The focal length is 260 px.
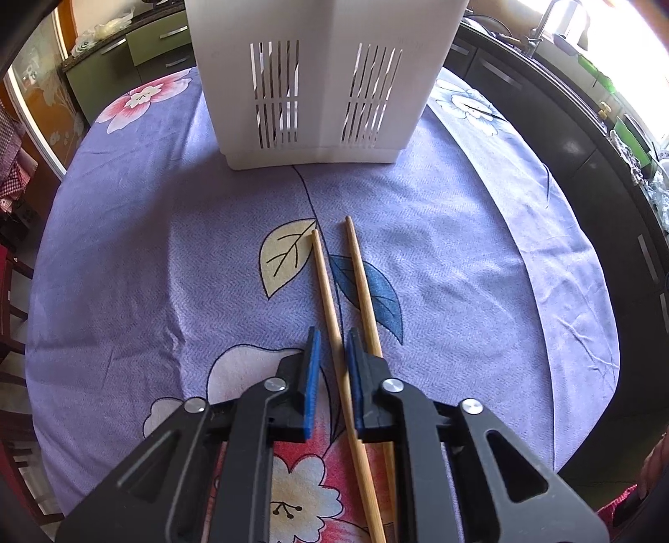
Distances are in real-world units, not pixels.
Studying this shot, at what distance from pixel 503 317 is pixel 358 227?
0.117m

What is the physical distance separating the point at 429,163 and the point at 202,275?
0.193 metres

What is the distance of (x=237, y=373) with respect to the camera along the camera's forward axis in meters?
0.118

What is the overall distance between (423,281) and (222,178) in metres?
0.154

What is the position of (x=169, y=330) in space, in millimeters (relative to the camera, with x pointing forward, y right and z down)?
(120, -91, 32)

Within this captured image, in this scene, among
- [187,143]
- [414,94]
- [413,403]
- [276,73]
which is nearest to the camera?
[413,403]

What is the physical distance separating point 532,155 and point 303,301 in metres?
0.343

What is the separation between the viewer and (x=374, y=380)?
0.083 meters

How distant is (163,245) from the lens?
0.140 m

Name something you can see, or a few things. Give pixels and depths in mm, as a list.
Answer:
- white slotted utensil holder (322, 84): 112 mm
- purple floral tablecloth (125, 250): 136 mm

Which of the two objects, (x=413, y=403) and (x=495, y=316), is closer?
(x=413, y=403)

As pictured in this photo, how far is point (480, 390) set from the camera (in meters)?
0.125

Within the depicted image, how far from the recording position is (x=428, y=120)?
0.222 meters

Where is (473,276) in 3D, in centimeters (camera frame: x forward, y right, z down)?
(15.4, 9.5, 0.2)

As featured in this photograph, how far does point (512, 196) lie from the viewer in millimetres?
194

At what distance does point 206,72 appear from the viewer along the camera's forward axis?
9.0 cm

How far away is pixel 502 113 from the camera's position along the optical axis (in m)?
0.483

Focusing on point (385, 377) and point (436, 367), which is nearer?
point (385, 377)
